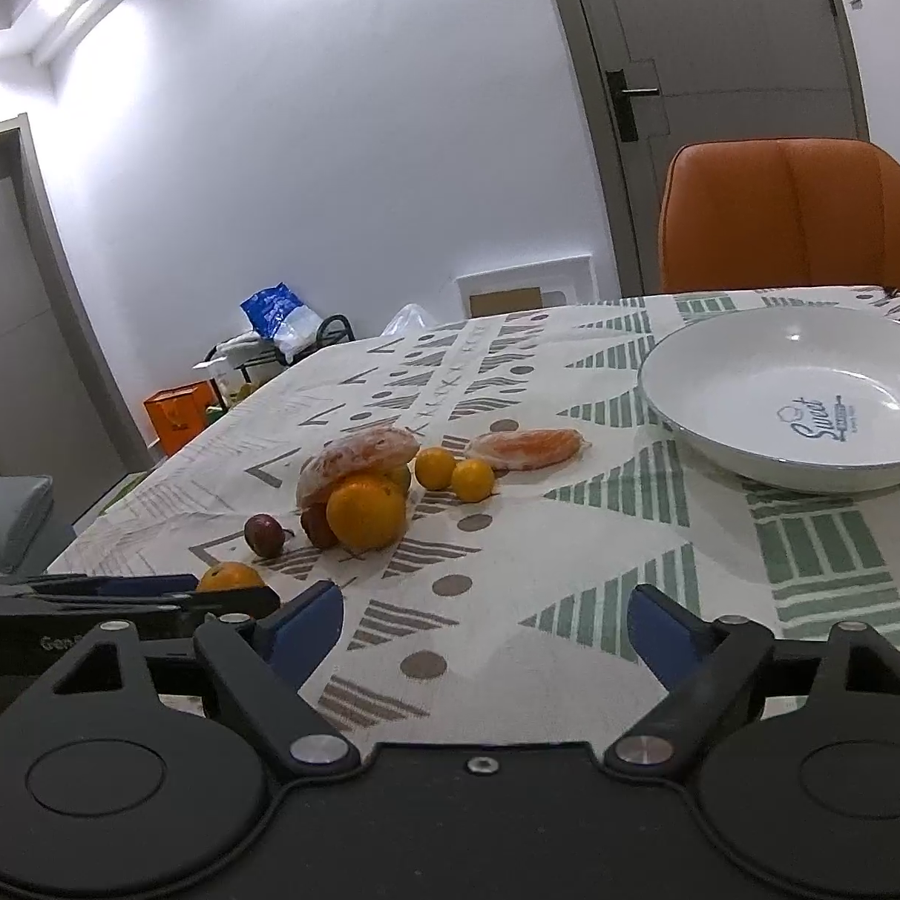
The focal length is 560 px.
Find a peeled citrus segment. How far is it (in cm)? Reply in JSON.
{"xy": [523, 447], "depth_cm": 31.3}
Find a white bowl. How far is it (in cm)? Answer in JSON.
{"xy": [811, 398], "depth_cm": 30.0}
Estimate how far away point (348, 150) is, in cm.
166.0
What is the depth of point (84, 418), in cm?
228.8
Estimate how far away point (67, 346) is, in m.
2.179
